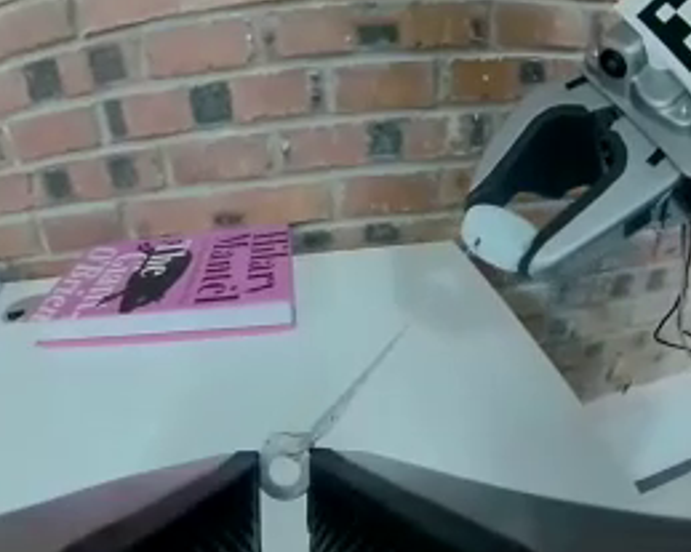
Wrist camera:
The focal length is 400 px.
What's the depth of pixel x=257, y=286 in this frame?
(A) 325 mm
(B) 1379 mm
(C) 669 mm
(A) 325 mm
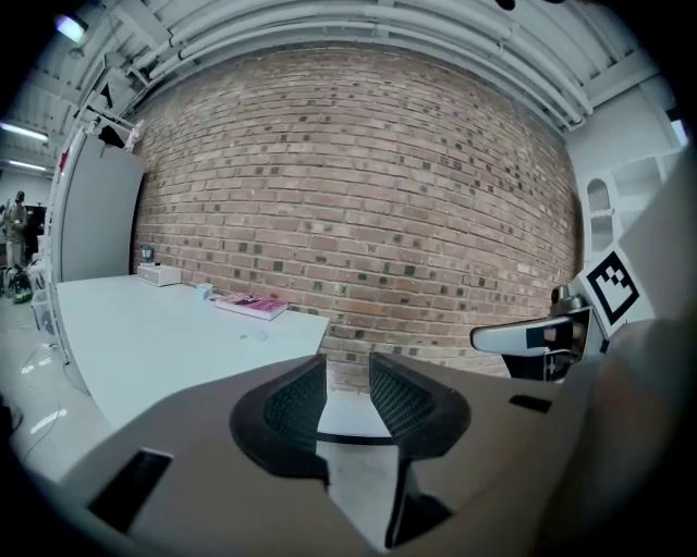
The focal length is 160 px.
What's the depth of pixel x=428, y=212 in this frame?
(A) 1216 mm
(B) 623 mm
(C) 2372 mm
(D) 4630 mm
(B) 623 mm
